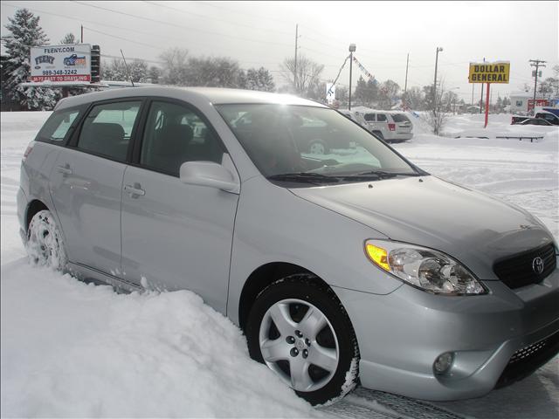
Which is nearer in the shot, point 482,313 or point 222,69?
point 482,313

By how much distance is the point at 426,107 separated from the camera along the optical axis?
29.9 m

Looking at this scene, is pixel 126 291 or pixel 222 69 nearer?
pixel 126 291

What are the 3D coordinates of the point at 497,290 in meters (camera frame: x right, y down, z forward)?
(0.99, 0.37, 2.28)

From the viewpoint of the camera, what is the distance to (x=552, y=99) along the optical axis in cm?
641

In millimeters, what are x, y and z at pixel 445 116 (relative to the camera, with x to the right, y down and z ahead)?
(9448, -5310, 28781)

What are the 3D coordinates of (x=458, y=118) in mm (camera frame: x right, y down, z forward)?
(9393, -4800, 26516)

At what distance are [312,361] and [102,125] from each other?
255 cm

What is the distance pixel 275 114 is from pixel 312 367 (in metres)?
1.74

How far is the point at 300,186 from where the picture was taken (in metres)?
2.78

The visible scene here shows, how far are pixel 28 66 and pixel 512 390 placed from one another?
4286 cm

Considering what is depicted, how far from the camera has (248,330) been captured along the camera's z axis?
2.72 m

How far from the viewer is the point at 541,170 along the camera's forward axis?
1070 centimetres

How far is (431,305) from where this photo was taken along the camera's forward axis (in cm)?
215

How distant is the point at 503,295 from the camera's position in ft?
7.49

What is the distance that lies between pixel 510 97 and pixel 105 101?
11177 mm

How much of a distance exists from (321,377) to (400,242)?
0.79 m

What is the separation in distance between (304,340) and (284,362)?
0.22 metres

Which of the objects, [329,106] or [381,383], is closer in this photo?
[381,383]

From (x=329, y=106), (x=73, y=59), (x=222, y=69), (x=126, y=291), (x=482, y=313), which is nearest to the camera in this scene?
(x=482, y=313)

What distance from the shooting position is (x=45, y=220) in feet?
13.6

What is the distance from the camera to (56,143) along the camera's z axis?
4238 millimetres

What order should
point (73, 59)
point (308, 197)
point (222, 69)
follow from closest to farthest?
point (308, 197) < point (73, 59) < point (222, 69)
